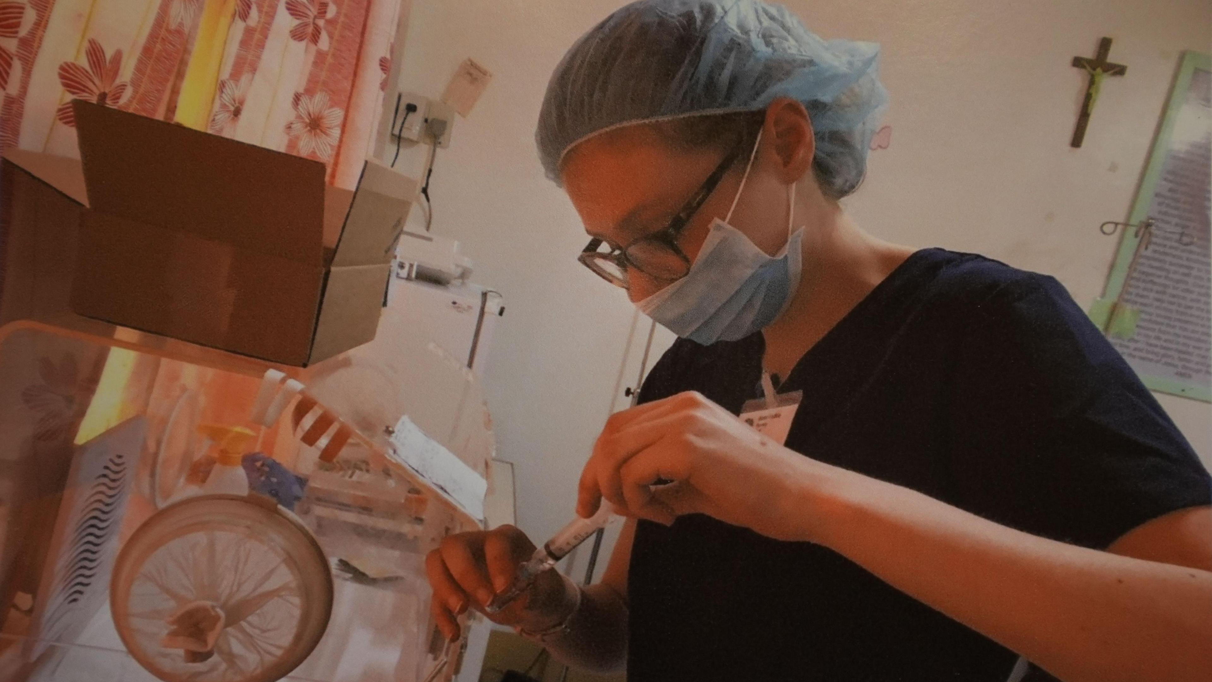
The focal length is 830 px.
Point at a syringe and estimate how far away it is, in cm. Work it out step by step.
Pixel: (552, 555)
Endpoints: (486, 611), (610, 504)
Size in pixels = √((610 - 486)² + (611 - 504)²) = 164 px
True size ≈ 10.3 cm
Distance from the camera = focal length × true size / size in pixels = 830 × 10.3 / 164 = 52.1 cm
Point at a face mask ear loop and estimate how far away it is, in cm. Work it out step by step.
Pixel: (743, 178)
Endpoints: (727, 221), (760, 131)
Size in pixels = √((760 - 727)² + (221 - 131)²) = 96 px
True size ≈ 6.4 cm
Distance from the camera = focal length × true size / size in pixels = 830 × 6.4 / 96 = 55.3 cm
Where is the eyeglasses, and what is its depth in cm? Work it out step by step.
Pixel: (655, 244)
Endpoints: (606, 280), (741, 149)
Size in pixels = √((741 - 606)² + (280 - 149)²) = 188 px
True size ≈ 13.1 cm
Distance from the camera = focal length × true size / size in pixels = 830 × 13.1 / 188 = 57.8 cm
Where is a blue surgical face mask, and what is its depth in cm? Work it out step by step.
Pixel: (730, 282)
Endpoints: (674, 333), (793, 211)
Size in pixels = √((793 - 674)² + (333 - 211)²) = 170 px
True size ≈ 11.9 cm
Distance from the camera = focal length × true size / size in pixels = 830 × 11.9 / 170 = 58.1 cm
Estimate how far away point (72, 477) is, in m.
0.540
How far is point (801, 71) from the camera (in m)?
0.559
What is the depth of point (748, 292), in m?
0.578
